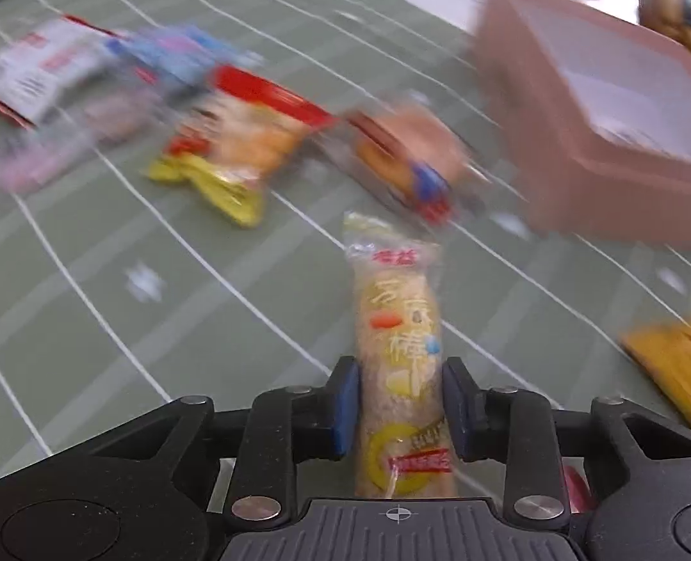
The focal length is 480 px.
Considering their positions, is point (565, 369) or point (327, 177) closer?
point (565, 369)

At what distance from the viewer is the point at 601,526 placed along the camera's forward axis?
0.05m

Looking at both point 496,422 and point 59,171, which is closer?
point 496,422

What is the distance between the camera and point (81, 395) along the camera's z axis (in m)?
0.15

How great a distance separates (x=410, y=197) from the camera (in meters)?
0.22

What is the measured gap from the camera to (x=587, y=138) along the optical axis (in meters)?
0.19

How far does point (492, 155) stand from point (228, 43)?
0.19 m

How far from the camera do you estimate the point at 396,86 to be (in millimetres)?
288

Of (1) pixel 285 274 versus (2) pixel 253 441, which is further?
(1) pixel 285 274

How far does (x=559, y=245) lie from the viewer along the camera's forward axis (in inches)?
9.22

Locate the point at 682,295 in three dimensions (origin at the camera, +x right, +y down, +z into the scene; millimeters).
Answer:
(195, 12, 231)

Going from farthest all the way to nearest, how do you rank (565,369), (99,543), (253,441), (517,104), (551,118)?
1. (517,104)
2. (551,118)
3. (565,369)
4. (253,441)
5. (99,543)

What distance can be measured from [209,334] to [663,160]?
22.3 centimetres

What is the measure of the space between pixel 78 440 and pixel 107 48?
223mm

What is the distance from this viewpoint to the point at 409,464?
12.7cm

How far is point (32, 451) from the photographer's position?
0.457 ft

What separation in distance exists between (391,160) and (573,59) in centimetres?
24.7

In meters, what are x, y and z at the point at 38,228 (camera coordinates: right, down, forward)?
(-0.143, -0.021, 0.189)

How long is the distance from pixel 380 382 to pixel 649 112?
0.37 meters

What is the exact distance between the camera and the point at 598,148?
192 millimetres

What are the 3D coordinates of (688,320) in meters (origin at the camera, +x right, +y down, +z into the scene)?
(0.192, 0.026, 0.220)

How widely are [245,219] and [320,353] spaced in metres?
0.07

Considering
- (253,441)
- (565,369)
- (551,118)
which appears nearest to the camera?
(253,441)
